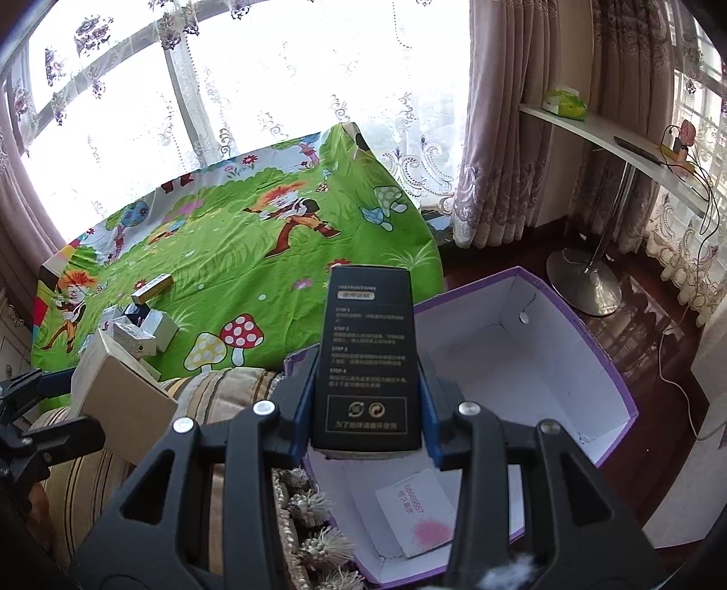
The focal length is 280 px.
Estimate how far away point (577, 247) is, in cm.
119.0
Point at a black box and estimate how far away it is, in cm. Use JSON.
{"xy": [367, 381], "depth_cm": 9.6}
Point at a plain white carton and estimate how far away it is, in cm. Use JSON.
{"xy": [518, 353], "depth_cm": 35.5}
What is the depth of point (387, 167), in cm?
95.7
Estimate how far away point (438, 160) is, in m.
1.028
